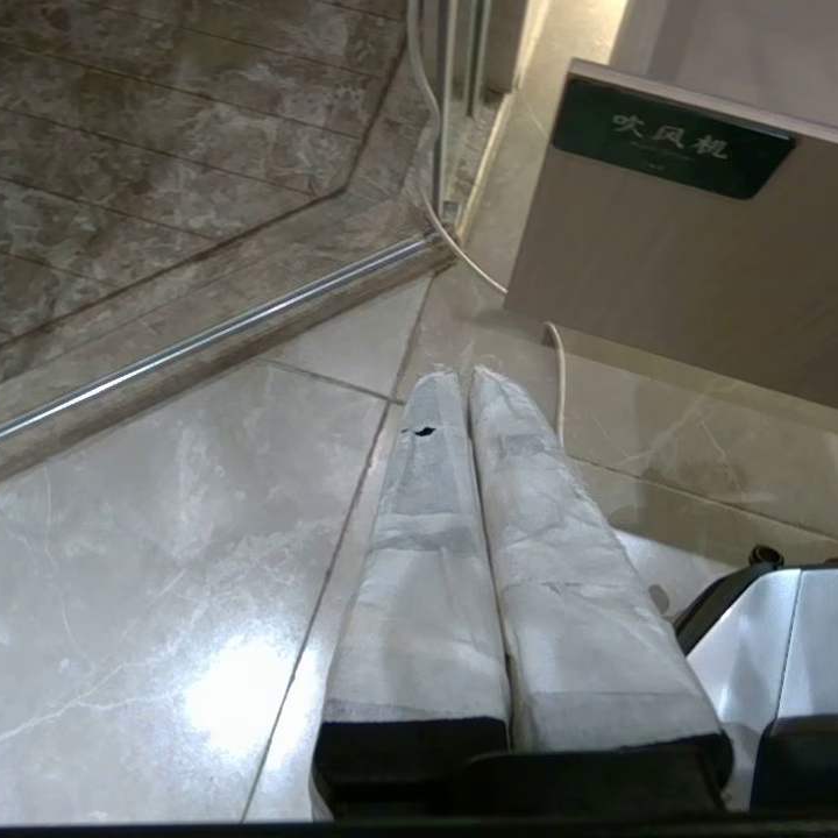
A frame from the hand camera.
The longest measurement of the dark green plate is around 9.4 cm.
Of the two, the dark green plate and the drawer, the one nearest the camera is the dark green plate.
